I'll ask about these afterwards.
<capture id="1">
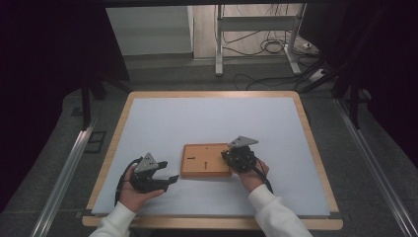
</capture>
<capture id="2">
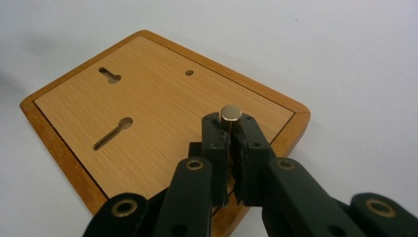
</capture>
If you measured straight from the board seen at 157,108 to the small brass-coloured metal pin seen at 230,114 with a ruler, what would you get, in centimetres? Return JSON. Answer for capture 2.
{"answer_cm": 7.1}
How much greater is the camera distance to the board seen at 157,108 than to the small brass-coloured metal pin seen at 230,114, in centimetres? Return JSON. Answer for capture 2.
{"answer_cm": 5.5}
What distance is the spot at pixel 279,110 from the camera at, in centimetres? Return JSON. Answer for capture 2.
{"answer_cm": 14.5}
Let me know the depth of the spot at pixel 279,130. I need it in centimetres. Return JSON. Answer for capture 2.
{"answer_cm": 13.1}
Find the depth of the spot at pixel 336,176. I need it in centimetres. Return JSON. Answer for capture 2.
{"answer_cm": 14.5}
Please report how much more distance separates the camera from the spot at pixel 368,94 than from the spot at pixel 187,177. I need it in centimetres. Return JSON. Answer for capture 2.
{"answer_cm": 11.9}
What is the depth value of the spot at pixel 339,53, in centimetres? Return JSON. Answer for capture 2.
{"answer_cm": 21.1}
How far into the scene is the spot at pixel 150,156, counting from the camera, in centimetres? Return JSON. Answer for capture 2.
{"answer_cm": 11.4}
